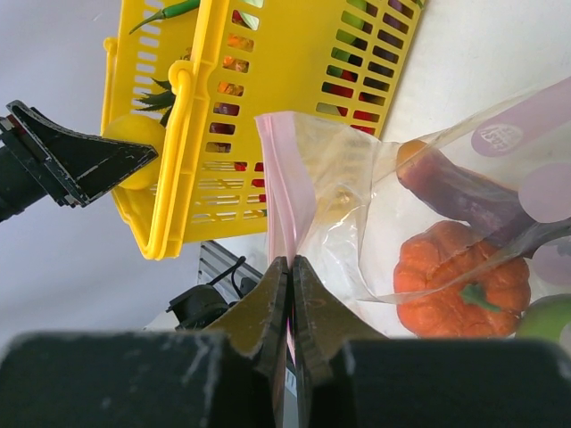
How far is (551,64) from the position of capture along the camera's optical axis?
0.951 ft

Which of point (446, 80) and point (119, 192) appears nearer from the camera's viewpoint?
point (446, 80)

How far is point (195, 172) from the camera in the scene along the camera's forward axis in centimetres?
29.7

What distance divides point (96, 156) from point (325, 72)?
0.721 feet

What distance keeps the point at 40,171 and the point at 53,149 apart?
0.02 meters

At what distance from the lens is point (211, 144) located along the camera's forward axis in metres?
0.31

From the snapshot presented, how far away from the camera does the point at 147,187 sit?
440 mm

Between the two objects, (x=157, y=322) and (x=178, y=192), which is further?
(x=157, y=322)

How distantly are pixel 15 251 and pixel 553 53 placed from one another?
0.79 meters

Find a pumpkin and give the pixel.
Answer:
(460, 285)

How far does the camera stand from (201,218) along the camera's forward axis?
331 millimetres

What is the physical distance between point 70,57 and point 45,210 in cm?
25.4

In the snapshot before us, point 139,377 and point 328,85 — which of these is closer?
point 139,377

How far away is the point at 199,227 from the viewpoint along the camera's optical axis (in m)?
0.33

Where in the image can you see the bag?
[468,178]

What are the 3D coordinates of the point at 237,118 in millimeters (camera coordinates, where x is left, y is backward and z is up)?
(38, -309, 77)

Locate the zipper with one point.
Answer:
(285, 197)

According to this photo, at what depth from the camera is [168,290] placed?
832mm

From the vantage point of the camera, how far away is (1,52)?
57.0cm

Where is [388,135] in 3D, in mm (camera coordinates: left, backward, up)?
(-113, -420, 87)
